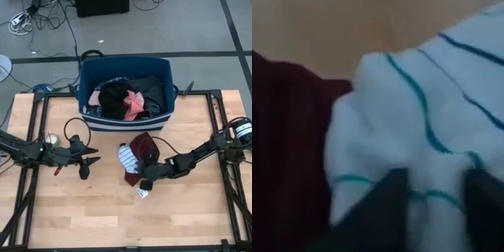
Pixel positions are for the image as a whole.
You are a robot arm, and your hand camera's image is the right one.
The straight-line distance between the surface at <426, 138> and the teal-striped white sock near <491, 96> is one inch.
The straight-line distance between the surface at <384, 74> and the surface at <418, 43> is two inches.
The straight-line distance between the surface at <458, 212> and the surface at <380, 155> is one inch.
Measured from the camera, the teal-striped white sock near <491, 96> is four inches away.
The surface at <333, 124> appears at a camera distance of five inches.
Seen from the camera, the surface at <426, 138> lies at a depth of four inches.
